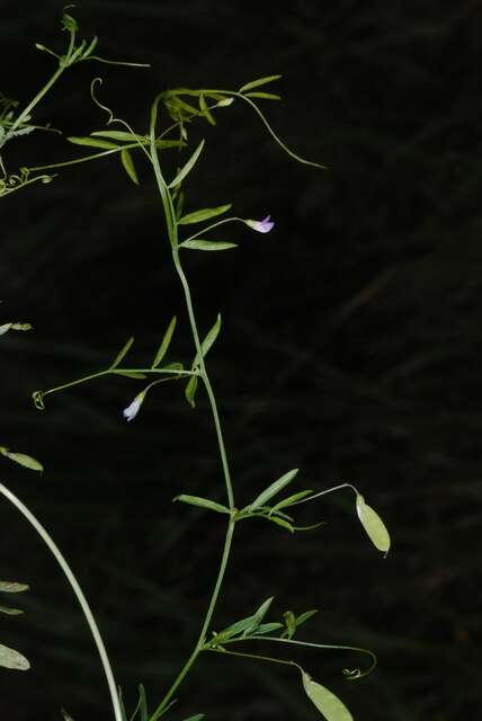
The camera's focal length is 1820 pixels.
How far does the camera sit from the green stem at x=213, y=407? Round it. 35 centimetres
